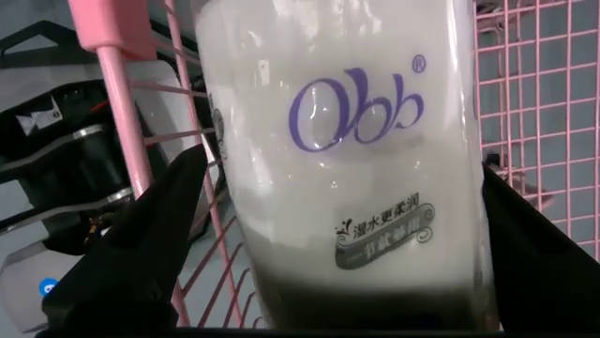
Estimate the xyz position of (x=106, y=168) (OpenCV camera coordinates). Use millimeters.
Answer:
(-416, -7, 669)

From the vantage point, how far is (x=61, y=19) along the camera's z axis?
0.772 metres

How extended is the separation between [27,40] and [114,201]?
1.166 feet

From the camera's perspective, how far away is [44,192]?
0.628 meters

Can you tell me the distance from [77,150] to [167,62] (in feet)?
0.928

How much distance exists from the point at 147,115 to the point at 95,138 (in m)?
0.151

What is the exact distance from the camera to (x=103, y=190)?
0.672m

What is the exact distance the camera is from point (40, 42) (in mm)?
598

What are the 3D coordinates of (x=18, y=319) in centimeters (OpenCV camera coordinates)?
(-60.8, 32.1, 67.3)

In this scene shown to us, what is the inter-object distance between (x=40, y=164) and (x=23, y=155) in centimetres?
7.0

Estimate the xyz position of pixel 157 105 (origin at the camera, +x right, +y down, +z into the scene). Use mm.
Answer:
(-269, -127, 589)

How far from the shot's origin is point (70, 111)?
2.062 feet

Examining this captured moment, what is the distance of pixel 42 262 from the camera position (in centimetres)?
65.2

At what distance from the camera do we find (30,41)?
60.0 cm

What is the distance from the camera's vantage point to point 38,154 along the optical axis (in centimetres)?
59.8

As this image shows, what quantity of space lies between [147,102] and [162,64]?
3.10 inches

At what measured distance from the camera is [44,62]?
57.8 cm

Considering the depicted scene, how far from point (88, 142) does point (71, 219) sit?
24.4 centimetres
